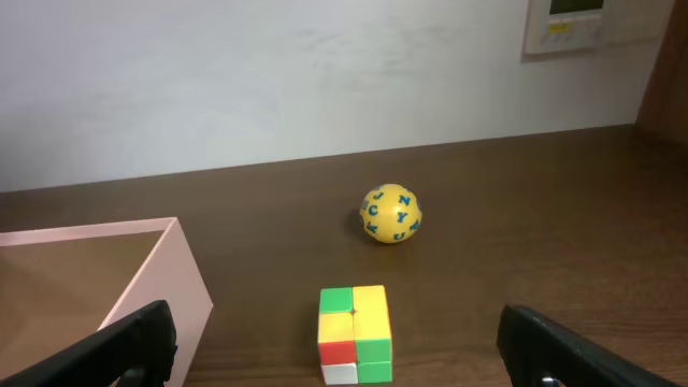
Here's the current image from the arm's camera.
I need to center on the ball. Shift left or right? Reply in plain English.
Right!
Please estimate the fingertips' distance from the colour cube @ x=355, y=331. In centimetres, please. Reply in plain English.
Something like 15.1 cm.
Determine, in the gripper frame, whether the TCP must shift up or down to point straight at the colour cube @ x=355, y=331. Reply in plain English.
You'd move down.
